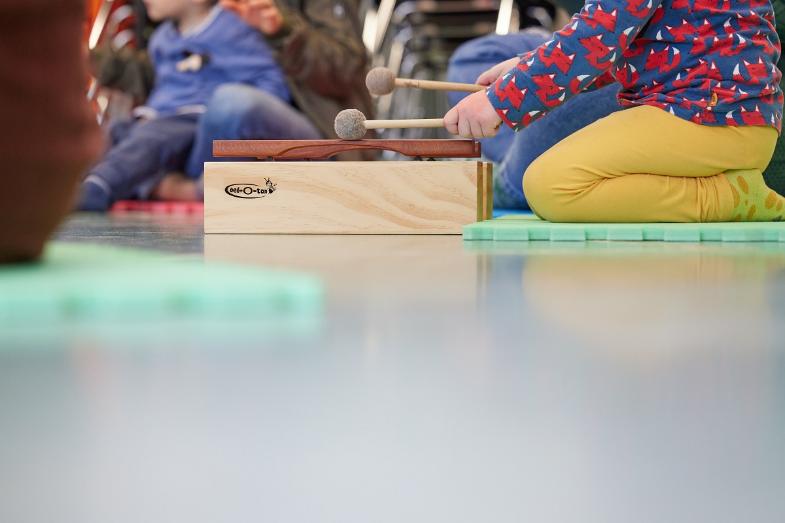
Checking: how far is the blue jeans at pixel 532,134 from my camera right now? -> 1.78 m.
What's the distance to the wooden mallet handle at pixel 439,85 from the camera position? -> 1.50 m.
How far does the camera sit from the mallet with gray felt head at pixel 390,82? -> 1.51 m.
From this vantage point, how far off is the yellow pants at pixel 644,169? -> 1.45 m.
At what distance from the camera does the reddish brown wooden bar at pixel 345,144 appear? -> 1.44 m.
